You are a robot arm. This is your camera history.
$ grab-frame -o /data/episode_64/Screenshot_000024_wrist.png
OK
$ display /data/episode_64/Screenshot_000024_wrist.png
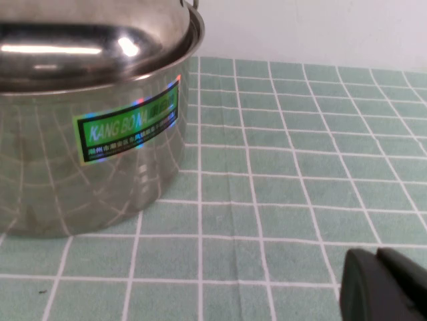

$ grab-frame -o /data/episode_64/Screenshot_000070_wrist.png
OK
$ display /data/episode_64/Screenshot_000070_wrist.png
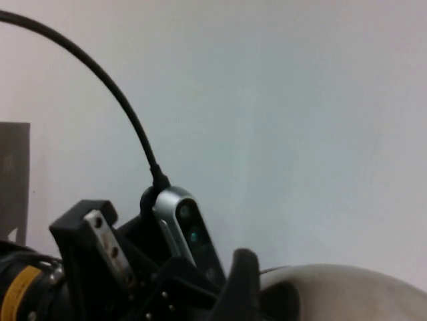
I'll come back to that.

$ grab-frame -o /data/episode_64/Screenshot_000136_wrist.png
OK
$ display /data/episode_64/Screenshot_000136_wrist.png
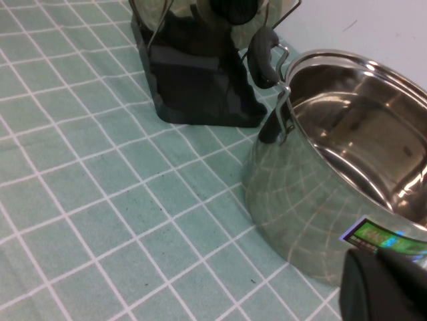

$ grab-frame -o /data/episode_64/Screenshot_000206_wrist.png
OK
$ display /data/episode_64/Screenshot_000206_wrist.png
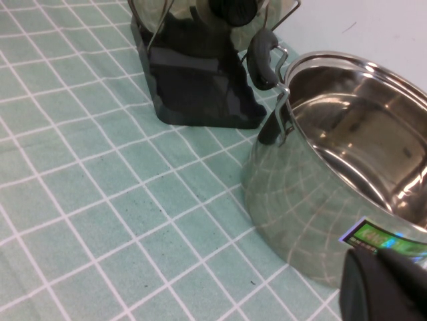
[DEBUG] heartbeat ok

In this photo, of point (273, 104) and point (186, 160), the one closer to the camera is point (186, 160).
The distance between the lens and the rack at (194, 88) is 50.5 cm.
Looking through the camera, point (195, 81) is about 51.5 cm away.
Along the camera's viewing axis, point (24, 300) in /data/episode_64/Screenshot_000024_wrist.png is 26.0 cm out.
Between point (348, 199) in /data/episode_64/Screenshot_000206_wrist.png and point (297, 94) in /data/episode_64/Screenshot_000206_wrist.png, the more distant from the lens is point (297, 94) in /data/episode_64/Screenshot_000206_wrist.png.
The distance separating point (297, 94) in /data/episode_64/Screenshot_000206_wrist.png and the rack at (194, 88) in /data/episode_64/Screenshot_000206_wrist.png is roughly 14.1 cm.
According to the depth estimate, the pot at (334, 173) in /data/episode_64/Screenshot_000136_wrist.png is 31.1 cm from the camera.
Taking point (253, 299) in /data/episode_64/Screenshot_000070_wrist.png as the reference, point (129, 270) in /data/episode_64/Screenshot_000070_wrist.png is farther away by 8.8 cm.
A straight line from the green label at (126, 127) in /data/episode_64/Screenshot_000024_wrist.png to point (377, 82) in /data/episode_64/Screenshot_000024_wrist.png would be 41.7 cm long.
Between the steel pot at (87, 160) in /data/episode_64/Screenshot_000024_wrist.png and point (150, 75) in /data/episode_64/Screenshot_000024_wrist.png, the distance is 6.8 cm.
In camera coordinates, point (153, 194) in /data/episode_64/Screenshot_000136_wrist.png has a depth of 38.8 cm.
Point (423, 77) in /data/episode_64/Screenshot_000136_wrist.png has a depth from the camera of 57.1 cm.
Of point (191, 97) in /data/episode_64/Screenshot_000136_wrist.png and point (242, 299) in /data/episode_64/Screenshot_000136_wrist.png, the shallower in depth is point (242, 299) in /data/episode_64/Screenshot_000136_wrist.png.
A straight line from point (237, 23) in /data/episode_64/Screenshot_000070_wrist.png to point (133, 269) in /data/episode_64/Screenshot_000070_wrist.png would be 44.6 cm long.
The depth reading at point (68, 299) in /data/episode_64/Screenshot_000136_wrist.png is 30.4 cm.
